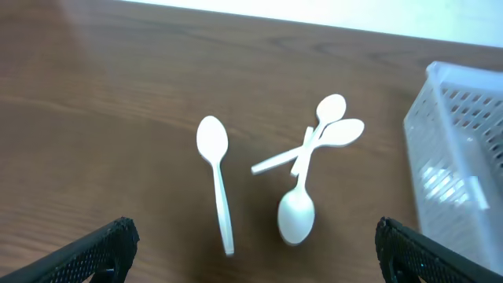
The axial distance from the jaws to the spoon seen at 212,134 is 221 millimeters.
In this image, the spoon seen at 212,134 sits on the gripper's left.
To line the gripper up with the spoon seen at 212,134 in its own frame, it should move 50 millimeters to the left and 60 millimeters down.
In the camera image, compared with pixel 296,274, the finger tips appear higher.
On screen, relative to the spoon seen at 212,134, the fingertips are lower.
